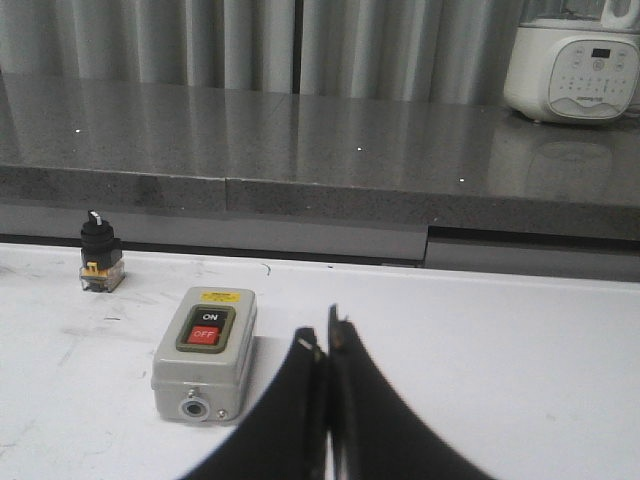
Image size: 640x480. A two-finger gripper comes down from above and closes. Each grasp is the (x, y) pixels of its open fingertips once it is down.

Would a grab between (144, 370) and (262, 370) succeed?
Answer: Yes

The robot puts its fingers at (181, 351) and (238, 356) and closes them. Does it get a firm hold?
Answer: No

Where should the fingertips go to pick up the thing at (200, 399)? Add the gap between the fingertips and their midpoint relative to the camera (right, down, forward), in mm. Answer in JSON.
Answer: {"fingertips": [[148, 352], [270, 355]], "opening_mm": 90, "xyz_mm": [-80, 94, 368]}

